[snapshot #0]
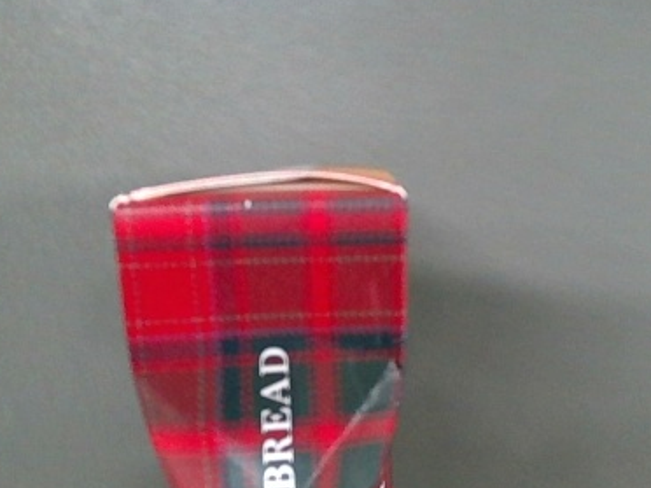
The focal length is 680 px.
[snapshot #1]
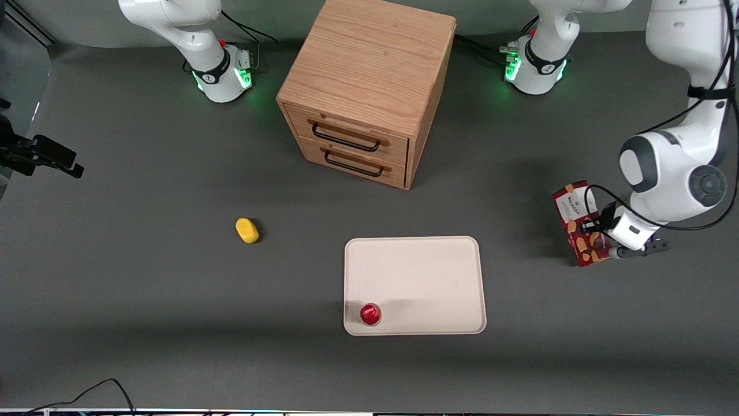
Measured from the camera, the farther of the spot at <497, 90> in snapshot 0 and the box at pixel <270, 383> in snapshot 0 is the spot at <497, 90> in snapshot 0.
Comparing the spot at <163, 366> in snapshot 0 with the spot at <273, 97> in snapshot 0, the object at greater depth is the spot at <273, 97> in snapshot 0.
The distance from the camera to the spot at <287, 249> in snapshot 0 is 0.093 m.
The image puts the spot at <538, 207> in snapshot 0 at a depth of 0.238 m.
